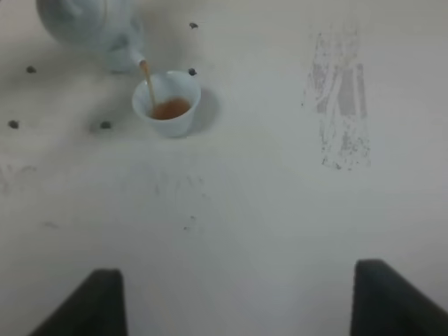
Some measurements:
Input: Does the gap between the lens and the teapot located at (84,4) exceed 60 cm? (yes/no)
Output: No
Input: What's the camera's distance to the spot at pixel (248,225)? Use a full sentence.
Output: In camera coordinates, the spot at pixel (248,225) has a depth of 42.1 cm.
Input: Now determine: the spot at pixel (165,41) or the spot at pixel (409,213), which is farther from the camera? Use a full sentence.
Output: Of the spot at pixel (165,41) and the spot at pixel (409,213), the one farther from the camera is the spot at pixel (165,41).
Input: Let me know the depth of the spot at pixel (305,203). Tell me briefly.
Output: The spot at pixel (305,203) sits 42.9 cm from the camera.
